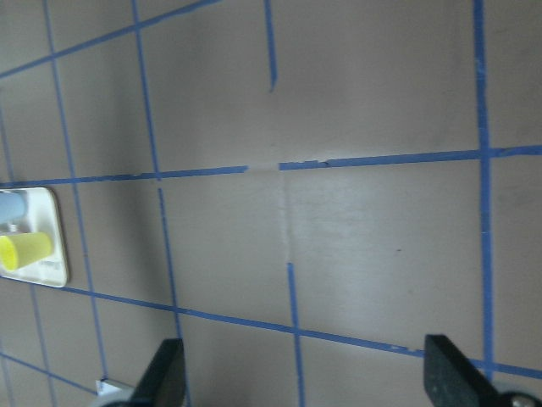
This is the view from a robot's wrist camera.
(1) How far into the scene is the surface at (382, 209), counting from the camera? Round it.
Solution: 48 cm
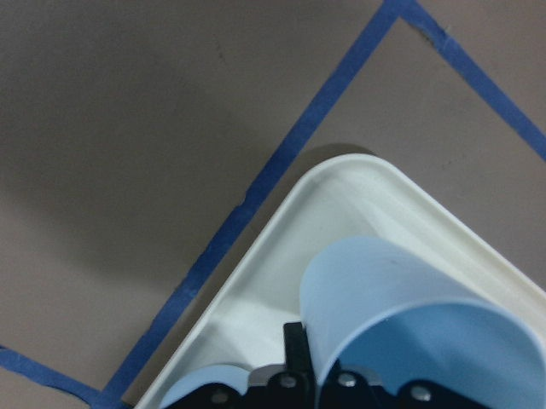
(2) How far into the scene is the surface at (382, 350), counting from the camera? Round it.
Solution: 18 cm
